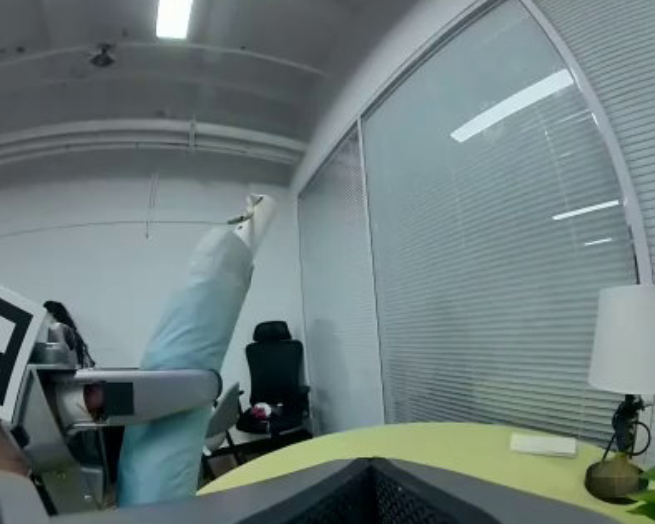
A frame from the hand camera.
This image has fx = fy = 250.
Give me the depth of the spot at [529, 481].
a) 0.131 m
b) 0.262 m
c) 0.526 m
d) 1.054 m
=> b)
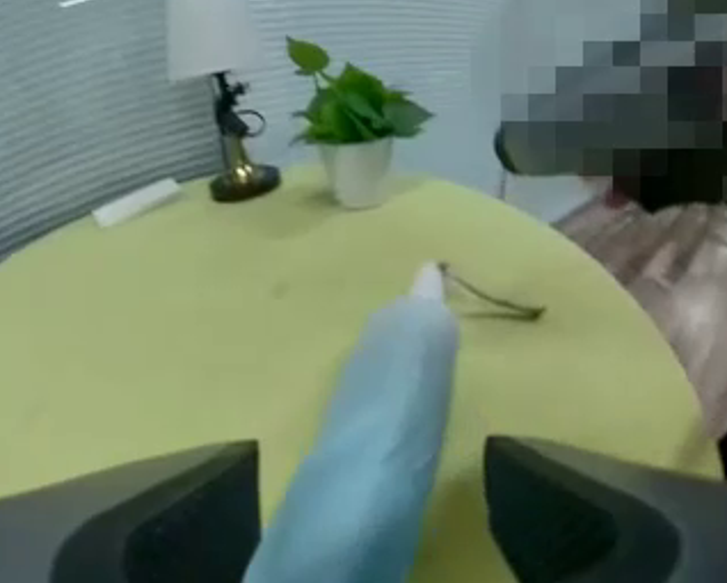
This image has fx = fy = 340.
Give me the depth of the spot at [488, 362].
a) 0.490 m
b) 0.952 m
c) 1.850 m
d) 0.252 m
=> d)
